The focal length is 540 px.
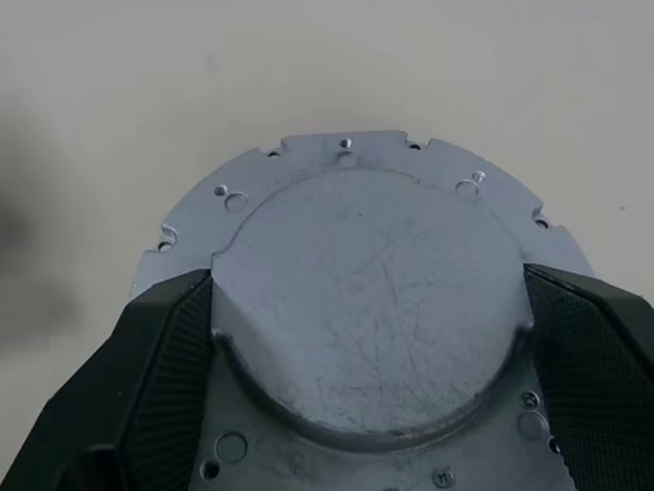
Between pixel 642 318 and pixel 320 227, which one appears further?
pixel 320 227

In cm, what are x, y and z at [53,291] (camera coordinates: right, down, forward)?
(-7.9, 1.3, 15.3)

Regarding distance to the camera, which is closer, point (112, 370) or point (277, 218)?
point (112, 370)

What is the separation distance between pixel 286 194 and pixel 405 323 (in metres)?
0.03

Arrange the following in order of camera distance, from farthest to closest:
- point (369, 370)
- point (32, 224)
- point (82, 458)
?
point (32, 224) > point (369, 370) > point (82, 458)

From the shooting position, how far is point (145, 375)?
63mm

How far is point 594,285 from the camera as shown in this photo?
8.2cm

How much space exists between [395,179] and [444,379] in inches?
1.54

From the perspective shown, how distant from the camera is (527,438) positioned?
8.7 centimetres

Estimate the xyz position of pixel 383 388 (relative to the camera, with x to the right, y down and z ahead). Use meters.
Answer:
(0.009, 0.022, 0.085)

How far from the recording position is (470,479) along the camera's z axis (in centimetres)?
8.4

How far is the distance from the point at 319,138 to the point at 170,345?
0.204ft

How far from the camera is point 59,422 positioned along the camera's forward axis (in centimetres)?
5.8

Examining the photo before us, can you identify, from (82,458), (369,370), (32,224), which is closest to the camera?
(82,458)

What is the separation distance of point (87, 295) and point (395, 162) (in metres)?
0.10

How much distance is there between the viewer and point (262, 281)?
3.70 inches

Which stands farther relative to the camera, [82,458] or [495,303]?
[495,303]

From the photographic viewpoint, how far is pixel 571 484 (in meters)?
0.09

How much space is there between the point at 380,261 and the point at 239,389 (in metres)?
0.03

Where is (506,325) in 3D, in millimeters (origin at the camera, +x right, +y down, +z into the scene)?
(30, 13, 91)

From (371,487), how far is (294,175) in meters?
0.06

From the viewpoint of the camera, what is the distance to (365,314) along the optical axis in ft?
0.30

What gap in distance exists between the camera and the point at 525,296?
0.09 m
